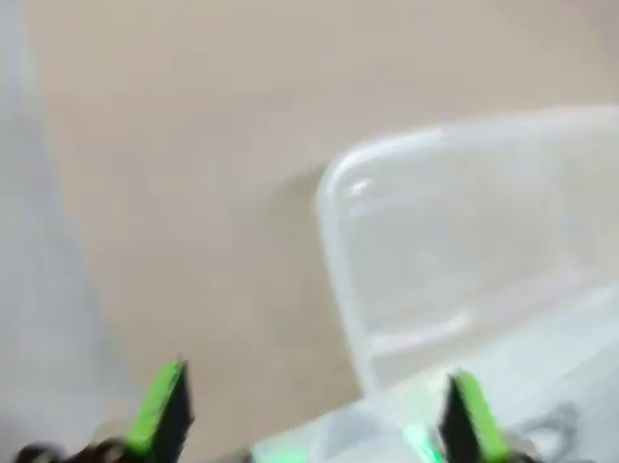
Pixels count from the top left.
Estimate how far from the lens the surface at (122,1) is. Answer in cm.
37.1

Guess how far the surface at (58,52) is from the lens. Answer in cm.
35.7

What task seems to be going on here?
Possibly handling a plastic container

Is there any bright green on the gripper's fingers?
Yes, there is.

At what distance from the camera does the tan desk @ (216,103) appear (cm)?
38.9

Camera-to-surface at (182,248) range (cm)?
38.2

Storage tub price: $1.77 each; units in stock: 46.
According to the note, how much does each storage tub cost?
Each storage tub costs $1.77.

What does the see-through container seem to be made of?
Clear plastic

